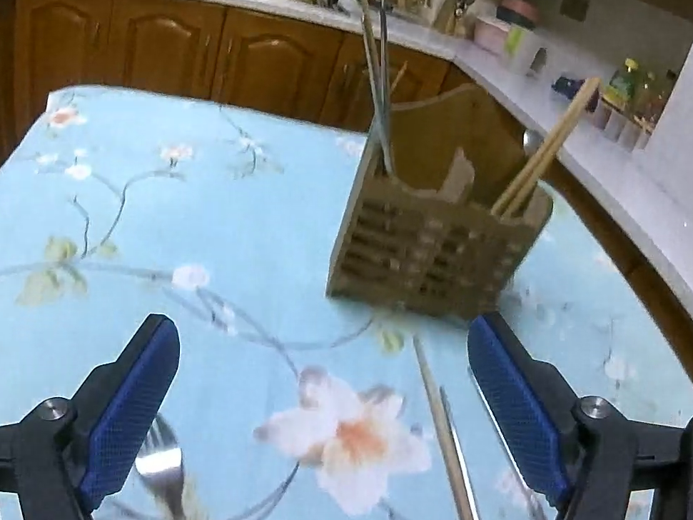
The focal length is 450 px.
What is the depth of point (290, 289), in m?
0.387
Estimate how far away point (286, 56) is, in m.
1.213
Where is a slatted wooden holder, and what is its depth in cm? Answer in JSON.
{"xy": [410, 248], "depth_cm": 35.5}
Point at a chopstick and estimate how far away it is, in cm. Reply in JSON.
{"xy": [442, 419], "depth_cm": 31.4}
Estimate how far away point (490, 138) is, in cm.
36.4
